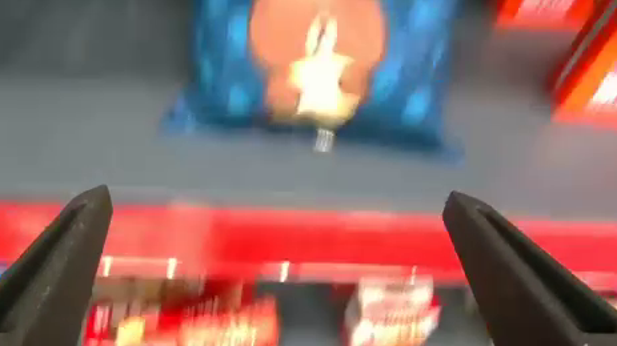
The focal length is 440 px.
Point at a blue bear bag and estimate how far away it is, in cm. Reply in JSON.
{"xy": [321, 48], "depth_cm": 24.6}
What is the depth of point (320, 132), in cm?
29.6
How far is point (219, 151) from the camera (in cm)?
29.2
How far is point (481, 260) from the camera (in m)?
0.10
